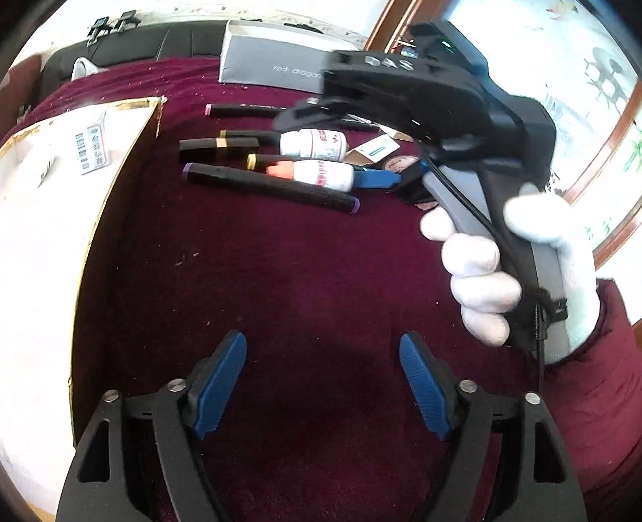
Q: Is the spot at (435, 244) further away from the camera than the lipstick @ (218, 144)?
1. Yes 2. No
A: 1
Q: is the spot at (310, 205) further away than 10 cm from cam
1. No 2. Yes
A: 2
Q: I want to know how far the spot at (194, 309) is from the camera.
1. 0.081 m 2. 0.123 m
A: 2
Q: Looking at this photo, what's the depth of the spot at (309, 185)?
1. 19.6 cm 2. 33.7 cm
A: 1
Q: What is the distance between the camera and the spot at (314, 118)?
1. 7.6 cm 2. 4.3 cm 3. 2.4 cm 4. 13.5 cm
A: 4
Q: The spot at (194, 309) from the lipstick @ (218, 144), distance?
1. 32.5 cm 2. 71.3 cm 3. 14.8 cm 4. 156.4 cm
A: 3
